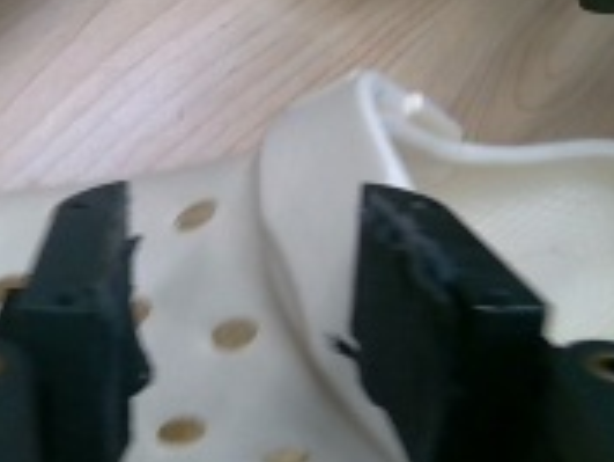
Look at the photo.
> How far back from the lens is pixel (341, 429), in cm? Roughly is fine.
The camera is 14 centimetres from pixel (341, 429).
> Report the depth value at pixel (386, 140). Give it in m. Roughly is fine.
0.14 metres.
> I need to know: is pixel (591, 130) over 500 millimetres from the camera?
No.
